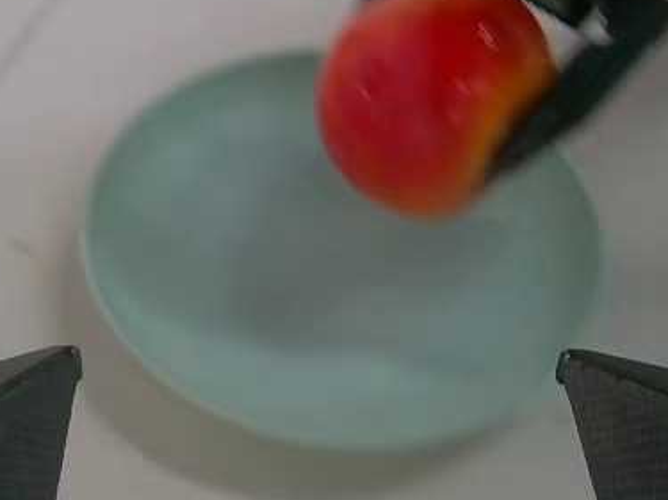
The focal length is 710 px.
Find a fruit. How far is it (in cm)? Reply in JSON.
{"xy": [428, 75], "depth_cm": 20.4}
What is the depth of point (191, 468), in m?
0.235
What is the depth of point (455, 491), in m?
0.229
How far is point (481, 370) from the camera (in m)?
0.249
